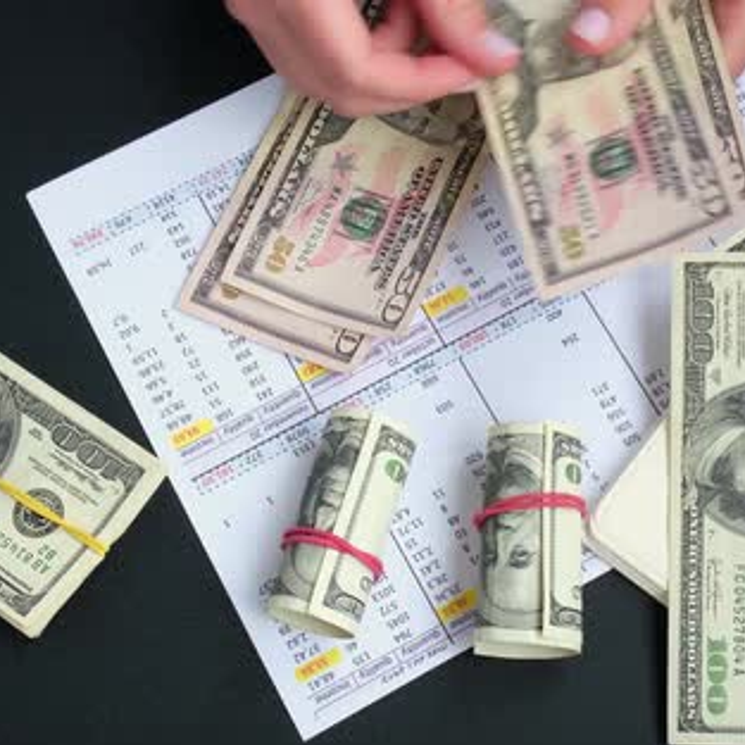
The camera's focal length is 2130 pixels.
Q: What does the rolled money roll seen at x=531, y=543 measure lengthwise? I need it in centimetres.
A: Around 6.9 cm
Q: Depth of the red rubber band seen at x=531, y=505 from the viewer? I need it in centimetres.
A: Around 62.9 cm
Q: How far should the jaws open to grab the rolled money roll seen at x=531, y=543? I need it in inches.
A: Around 1.2 in
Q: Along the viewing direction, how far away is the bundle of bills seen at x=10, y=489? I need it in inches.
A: Around 25.4 in
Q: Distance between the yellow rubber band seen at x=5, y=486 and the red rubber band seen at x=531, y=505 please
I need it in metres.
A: Around 0.160 m
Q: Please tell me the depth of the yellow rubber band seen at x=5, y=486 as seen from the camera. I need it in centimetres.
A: Around 64.5 cm
